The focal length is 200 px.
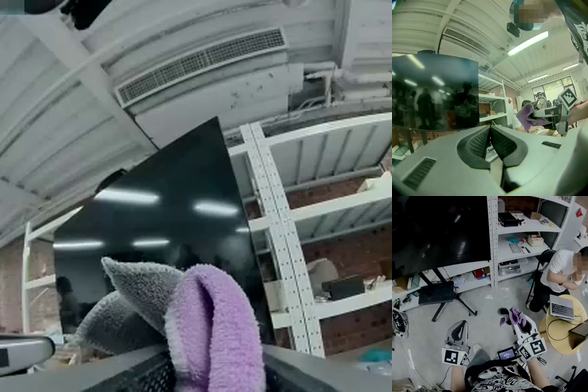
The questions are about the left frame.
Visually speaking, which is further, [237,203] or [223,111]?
[223,111]

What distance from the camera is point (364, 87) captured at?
1496 millimetres

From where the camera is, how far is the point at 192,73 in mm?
1480

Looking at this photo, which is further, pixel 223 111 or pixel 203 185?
pixel 223 111

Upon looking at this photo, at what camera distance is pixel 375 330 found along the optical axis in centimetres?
89.5

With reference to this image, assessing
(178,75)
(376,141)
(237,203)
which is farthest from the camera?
(178,75)

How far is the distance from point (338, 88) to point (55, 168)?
3.311 metres

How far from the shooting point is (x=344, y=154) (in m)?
1.209

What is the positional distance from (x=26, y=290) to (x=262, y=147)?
2102 mm

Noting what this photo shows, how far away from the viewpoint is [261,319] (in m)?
0.434

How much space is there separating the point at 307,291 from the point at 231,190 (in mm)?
548

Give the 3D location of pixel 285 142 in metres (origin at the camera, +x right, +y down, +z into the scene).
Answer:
(0.479, -0.303, 1.054)

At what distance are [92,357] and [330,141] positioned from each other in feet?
6.755

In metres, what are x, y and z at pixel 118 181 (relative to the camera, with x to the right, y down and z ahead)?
(-0.358, -0.072, 0.929)

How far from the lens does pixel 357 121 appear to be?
934 mm

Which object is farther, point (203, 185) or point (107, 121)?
point (107, 121)

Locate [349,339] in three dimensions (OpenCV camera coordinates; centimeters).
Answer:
(105.7, 94.1, 93.7)

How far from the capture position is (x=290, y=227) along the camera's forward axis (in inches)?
32.99

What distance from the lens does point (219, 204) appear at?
0.587 m

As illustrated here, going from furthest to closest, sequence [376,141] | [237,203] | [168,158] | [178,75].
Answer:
[178,75]
[376,141]
[168,158]
[237,203]

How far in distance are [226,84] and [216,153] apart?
1189 millimetres

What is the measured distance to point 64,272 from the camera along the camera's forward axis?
1063 millimetres

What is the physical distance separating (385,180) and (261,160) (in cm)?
66.2
